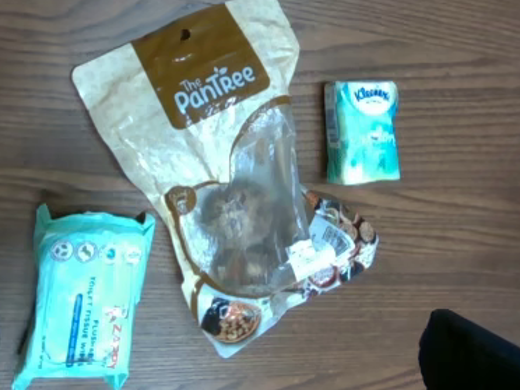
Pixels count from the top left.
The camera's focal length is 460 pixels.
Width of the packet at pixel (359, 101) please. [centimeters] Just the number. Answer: 4.8
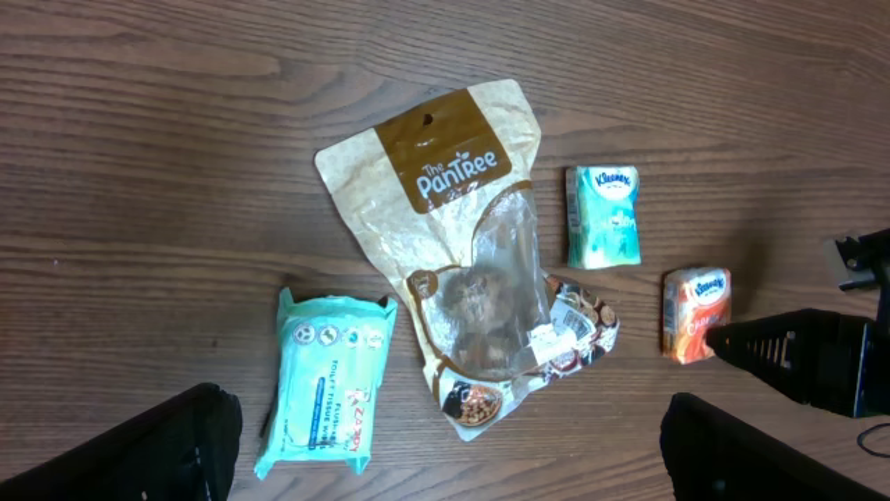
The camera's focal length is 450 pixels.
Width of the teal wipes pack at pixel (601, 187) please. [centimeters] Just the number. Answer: 4.8
